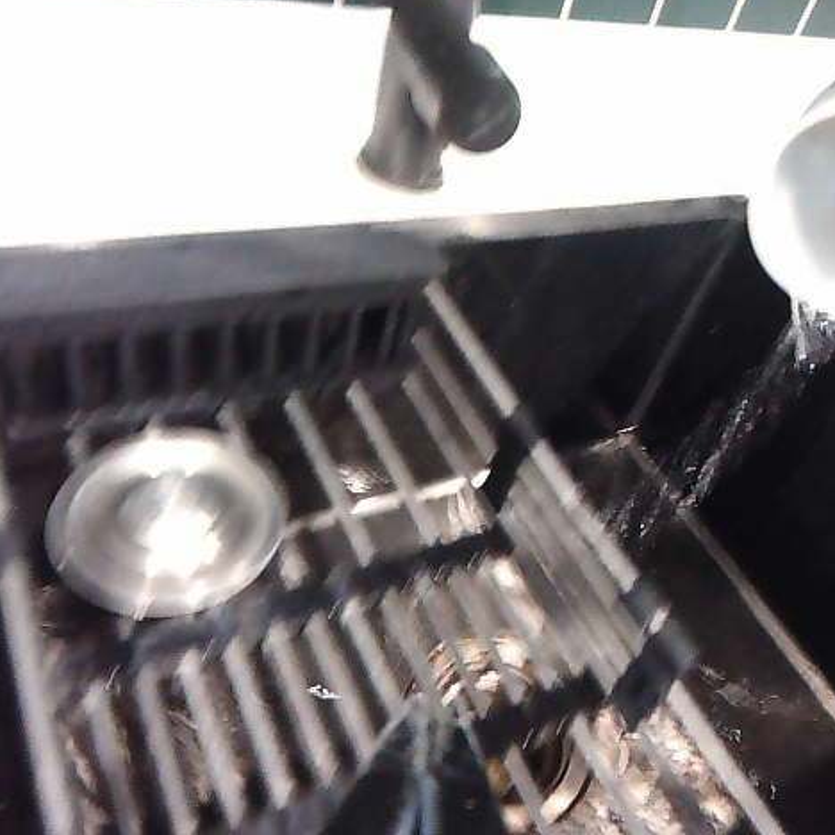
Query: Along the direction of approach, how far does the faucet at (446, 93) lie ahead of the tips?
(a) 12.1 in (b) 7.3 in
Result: a
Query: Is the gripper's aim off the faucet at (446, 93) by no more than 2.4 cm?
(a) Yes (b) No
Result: b
